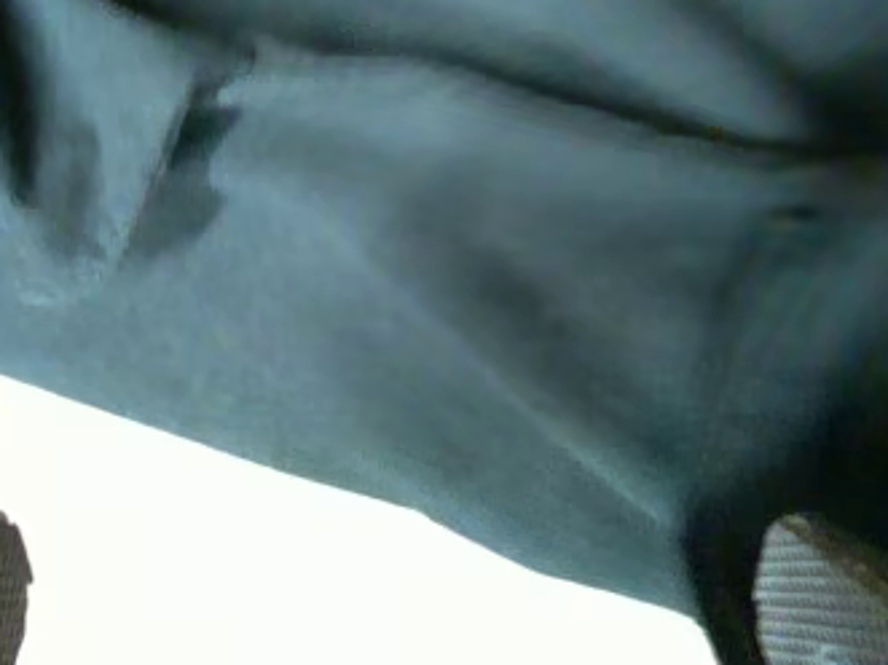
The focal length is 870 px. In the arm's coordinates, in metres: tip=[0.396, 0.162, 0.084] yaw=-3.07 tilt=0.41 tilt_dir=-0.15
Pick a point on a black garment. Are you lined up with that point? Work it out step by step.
Black garment: at (604, 167)
Spot straight below the gripper: (566, 285)
Offset right in the image: about 0.006 m
Offset up in the image: about 0.025 m
Image right, in the arm's axes = (cos(yaw), sin(yaw)) = (cos(-3.07), sin(-3.07)) = (-0.997, -0.072)
Image up, in the arm's axes = (-sin(yaw), cos(yaw)) = (0.072, -0.997)
Move = offset right * image right + offset up * image up = 0.006 * (-0.997, -0.072) + 0.025 * (0.072, -0.997) = (-0.004, -0.025) m
Goal = tip + move = (0.396, 0.162) + (-0.004, -0.025) = (0.392, 0.137) m
Length of the move = sqrt((-0.004)^2 + (-0.025)^2) = 0.025 m
Lined up (within 0.02 m)? 0.025 >= 0.02, so no
